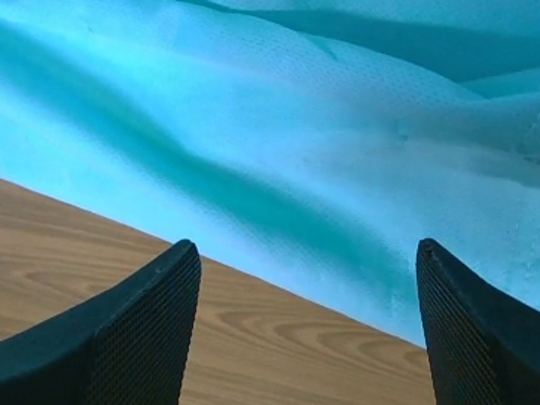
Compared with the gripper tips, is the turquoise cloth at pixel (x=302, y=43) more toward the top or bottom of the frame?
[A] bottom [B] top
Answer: [B]
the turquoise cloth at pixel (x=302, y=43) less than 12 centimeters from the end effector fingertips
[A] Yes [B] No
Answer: [A]
